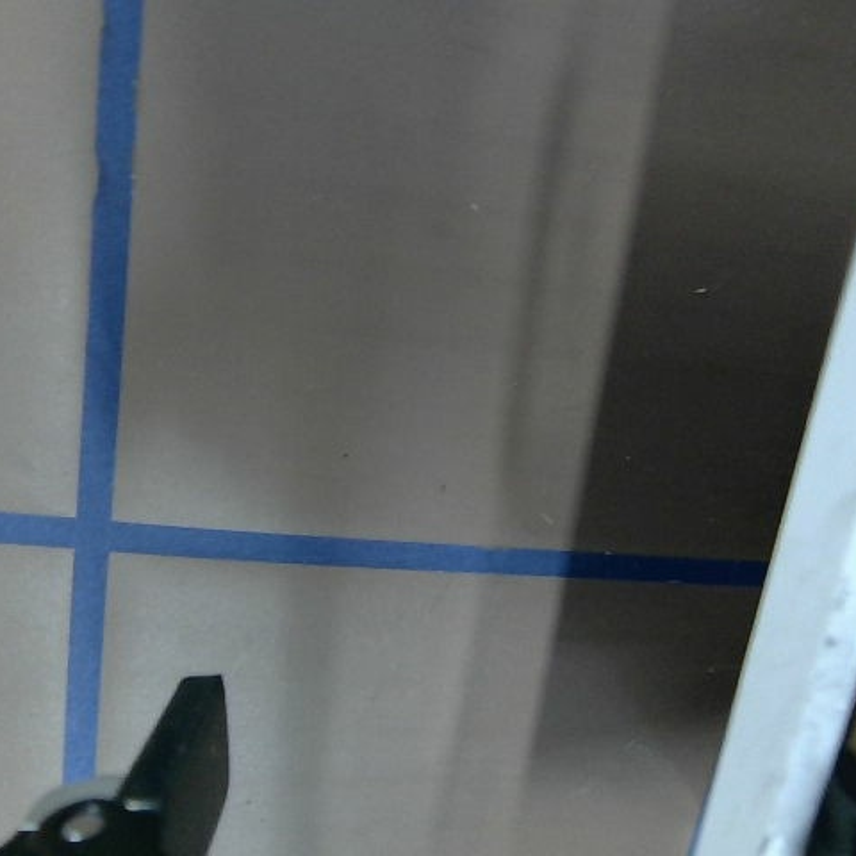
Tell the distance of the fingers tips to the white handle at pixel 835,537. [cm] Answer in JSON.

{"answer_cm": 6.9}

